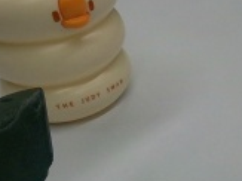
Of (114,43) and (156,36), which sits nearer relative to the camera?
(114,43)

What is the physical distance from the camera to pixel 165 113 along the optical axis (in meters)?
0.241

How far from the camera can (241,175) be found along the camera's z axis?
0.179 meters

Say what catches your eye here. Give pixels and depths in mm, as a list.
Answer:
- pot [49, 36]: 208 mm

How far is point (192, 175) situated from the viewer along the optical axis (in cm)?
18.6

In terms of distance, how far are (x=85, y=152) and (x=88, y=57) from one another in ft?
0.208

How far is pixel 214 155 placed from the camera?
0.645ft

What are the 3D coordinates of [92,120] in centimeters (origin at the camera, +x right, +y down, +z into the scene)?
(-2.0, 2.3, 24.7)

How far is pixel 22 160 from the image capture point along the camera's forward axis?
8.4 cm

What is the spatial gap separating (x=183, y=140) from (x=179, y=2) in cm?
27.6

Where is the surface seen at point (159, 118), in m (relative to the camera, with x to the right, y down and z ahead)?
(0.029, 0.020, 0.238)

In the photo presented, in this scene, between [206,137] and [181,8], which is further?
[181,8]

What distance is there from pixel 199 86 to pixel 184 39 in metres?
0.094

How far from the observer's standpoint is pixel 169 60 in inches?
12.14

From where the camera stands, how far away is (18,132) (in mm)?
83

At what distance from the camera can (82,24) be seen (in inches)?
8.07

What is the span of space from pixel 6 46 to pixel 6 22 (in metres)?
0.020

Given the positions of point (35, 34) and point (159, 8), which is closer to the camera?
point (35, 34)
